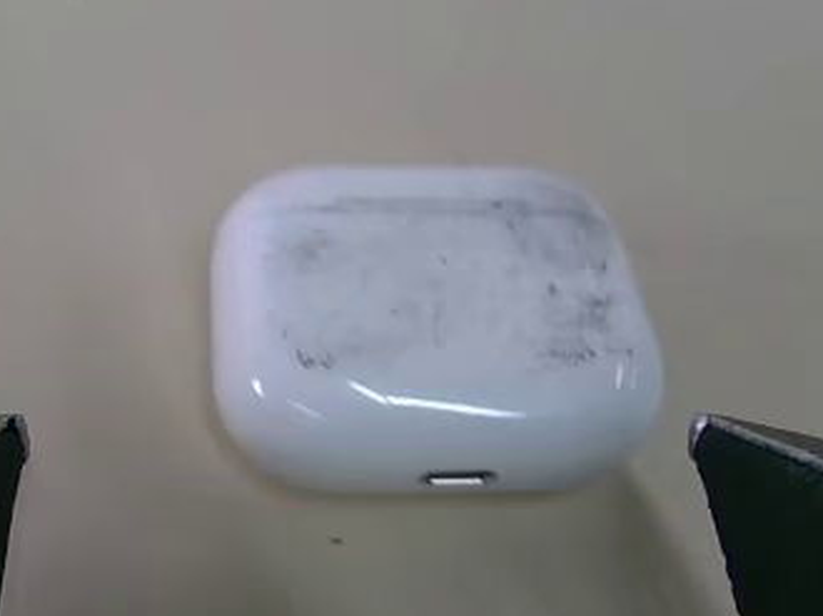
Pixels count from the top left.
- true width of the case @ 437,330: 5 cm
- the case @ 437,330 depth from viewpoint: 11 cm
